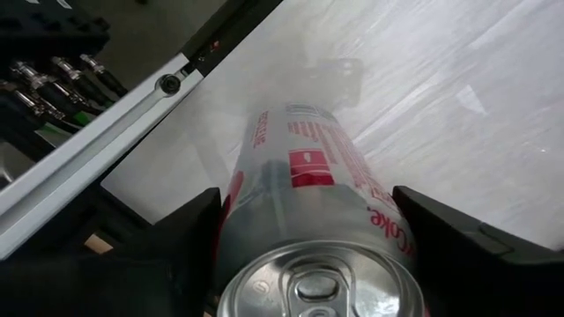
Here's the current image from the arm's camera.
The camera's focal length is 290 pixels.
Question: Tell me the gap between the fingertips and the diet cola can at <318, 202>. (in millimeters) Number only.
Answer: 34

